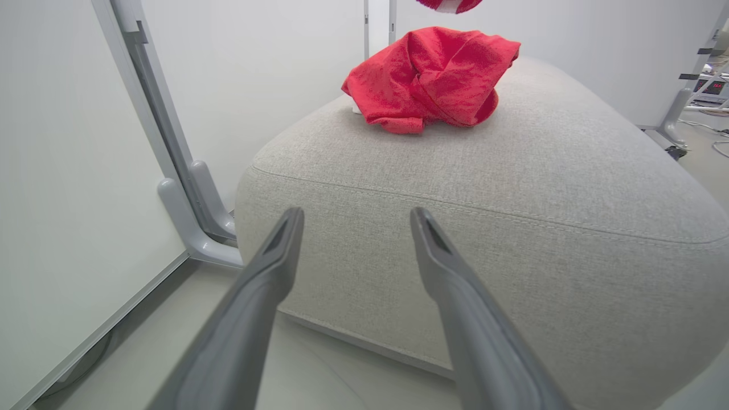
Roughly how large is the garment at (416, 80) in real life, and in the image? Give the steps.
Actual size ≈ 20.3 cm
Edges: (343, 90), (506, 69)
Size in pixels = √((506 - 343)² + (90 - 69)²) = 164 px
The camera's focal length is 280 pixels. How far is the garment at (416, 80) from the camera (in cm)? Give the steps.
Distance = focal length · actual size / size in pixels = 280 · 20.3 / 164 = 34.7 cm
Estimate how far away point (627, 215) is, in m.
0.225
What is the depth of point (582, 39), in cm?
104.2
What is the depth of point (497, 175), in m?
0.268
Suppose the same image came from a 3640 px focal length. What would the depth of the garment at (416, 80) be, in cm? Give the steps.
Distance = focal length · actual size / size in pixels = 3640 · 20.3 / 164 = 450.6 cm
